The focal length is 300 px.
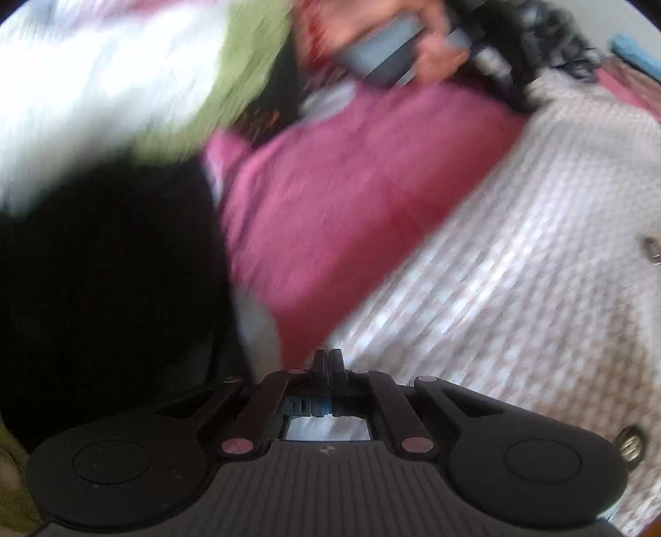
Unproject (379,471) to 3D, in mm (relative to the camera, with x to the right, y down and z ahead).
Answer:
(10, 36, 52)

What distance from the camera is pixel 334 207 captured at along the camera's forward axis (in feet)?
0.748

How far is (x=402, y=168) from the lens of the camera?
0.766ft

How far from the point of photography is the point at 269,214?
233 mm

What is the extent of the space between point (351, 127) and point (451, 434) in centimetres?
26.9

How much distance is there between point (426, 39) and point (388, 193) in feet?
0.449

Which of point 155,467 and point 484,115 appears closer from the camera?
point 155,467

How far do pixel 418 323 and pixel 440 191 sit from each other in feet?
0.359

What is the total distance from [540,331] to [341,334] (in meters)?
0.120

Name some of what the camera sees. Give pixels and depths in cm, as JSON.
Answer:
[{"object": "blanket", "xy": [351, 186], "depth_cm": 23.4}]

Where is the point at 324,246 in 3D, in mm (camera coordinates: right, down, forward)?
(-3, -25, 216)

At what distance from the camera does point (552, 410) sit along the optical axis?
128 millimetres

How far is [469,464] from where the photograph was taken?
0.165ft

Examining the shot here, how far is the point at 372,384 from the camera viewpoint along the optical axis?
0.088 metres

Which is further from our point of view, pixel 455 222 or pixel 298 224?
pixel 298 224

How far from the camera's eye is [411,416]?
68 millimetres

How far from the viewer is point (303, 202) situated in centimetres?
23.4

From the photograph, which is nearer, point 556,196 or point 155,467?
point 155,467
